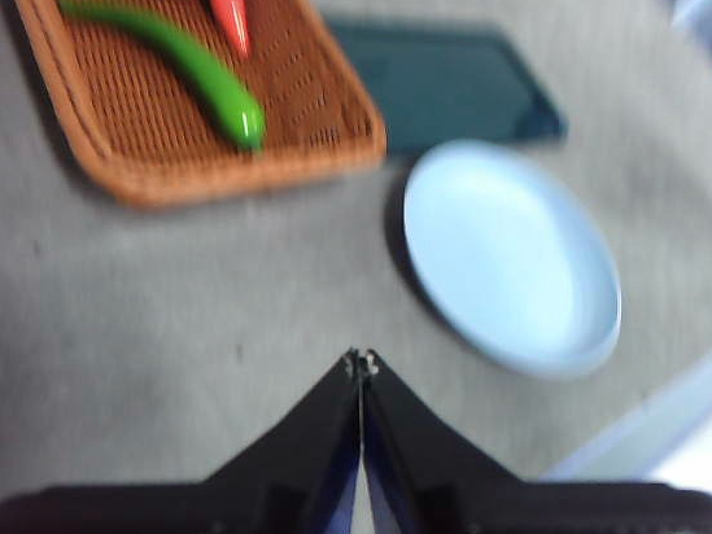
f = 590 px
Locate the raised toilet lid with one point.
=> Not in this picture
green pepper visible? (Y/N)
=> Y
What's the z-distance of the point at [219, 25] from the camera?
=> 43.9 cm
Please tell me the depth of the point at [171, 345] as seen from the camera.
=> 32.4 cm
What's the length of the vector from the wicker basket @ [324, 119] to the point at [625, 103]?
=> 45.6 cm
